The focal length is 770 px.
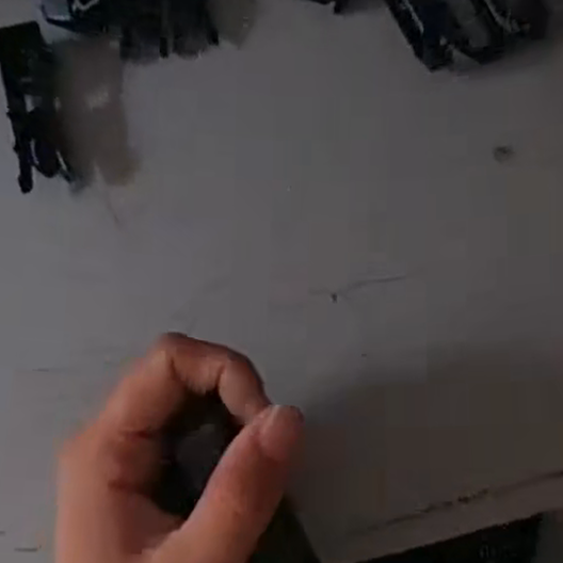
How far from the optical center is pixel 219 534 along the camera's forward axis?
8.27 inches

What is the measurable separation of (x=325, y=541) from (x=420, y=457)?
0.153 ft

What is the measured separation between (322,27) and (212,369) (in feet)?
0.526

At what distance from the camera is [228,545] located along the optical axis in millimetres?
209

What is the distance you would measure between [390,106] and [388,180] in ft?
0.102

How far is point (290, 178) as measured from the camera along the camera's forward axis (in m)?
0.313

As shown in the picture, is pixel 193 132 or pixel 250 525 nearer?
pixel 250 525

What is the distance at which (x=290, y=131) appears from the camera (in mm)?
313

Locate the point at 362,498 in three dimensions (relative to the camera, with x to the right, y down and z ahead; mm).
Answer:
(30, 80, 287)

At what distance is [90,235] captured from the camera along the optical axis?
0.308 meters

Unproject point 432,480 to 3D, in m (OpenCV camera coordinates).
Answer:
(0.056, 0.074, 0.289)

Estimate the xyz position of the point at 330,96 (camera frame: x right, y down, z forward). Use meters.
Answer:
(0.020, -0.076, 0.313)

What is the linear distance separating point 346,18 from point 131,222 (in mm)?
121

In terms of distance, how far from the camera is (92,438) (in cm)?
22.6

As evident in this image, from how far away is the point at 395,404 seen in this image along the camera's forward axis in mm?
296

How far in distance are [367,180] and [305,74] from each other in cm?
5.1

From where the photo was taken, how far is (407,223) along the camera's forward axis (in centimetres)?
30.4

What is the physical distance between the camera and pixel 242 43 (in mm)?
315

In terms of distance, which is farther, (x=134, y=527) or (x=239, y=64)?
(x=239, y=64)

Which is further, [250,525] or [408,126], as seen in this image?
[408,126]
